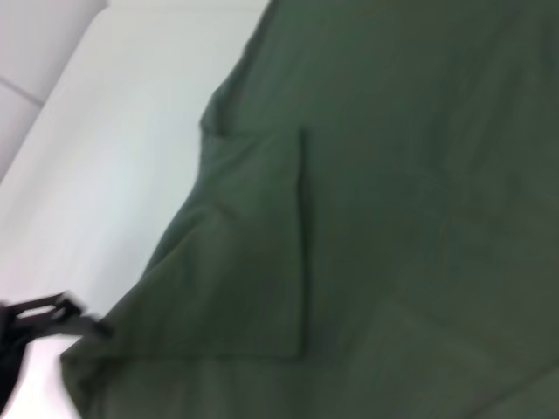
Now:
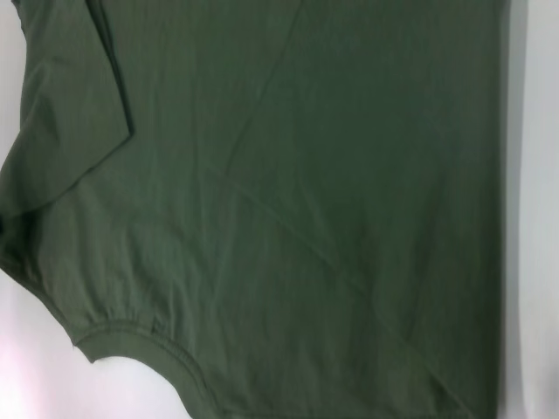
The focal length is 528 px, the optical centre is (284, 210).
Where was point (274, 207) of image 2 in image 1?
out of view
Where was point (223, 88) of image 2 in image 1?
[458, 394]
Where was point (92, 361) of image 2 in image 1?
out of view
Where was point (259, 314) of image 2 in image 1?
out of view
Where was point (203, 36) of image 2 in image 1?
[447, 319]
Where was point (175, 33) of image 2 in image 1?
[408, 292]
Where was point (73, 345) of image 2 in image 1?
out of view
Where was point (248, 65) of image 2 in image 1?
[504, 394]
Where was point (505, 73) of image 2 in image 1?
out of view
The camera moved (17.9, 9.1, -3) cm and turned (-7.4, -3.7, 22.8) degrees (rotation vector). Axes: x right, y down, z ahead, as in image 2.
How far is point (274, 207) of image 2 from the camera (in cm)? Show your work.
In image 1: out of view, so can't triangulate
Estimated depth ≈ 29.8 cm
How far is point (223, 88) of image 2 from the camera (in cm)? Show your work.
In image 1: (458, 394)
Lens distortion: small
Without the rotation = (458, 394) rotated by (7.4, 3.7, -22.8) degrees = (536, 239)
Disparity in x = 536 - 223 = 313 px
Pixels from centre = 536 - 284 = 252 px
Depth = (focal length · move right - pixels from centre · move ahead) / disparity = (528 · 17.9 - 252 · (-3)) / 313 = (9451.2 - (-756)) / 313 = 10207.2 / 313 = 32.6 cm
